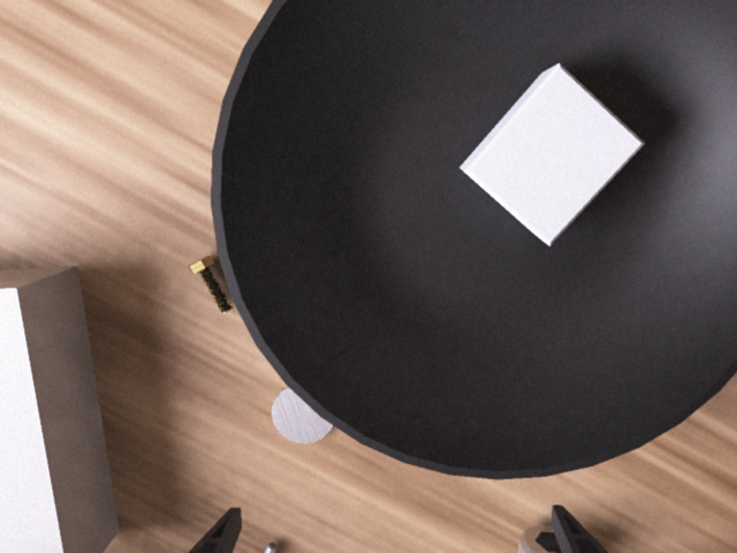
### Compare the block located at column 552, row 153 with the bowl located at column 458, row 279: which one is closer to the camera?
the block

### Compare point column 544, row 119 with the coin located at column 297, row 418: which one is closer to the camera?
point column 544, row 119

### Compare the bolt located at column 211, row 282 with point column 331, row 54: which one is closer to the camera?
point column 331, row 54

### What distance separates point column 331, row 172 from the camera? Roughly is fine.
around 216 mm

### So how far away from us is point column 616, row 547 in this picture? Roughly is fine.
around 245 mm

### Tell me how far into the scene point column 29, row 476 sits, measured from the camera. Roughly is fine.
around 216 mm

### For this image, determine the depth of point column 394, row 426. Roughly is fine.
around 212 mm

